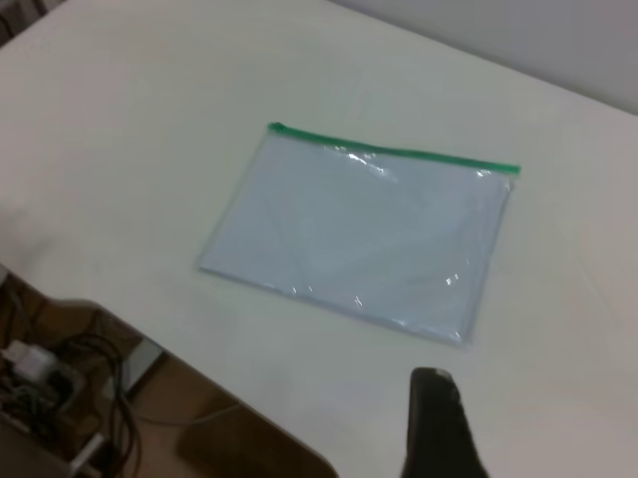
Query: Grasp planning: width of the bag at column 360, row 233? A rough figure will do.
Result: 31 centimeters
Query: Distance of the bag at column 360, row 233 from the lens? A rough figure will do.
Result: 69 centimeters
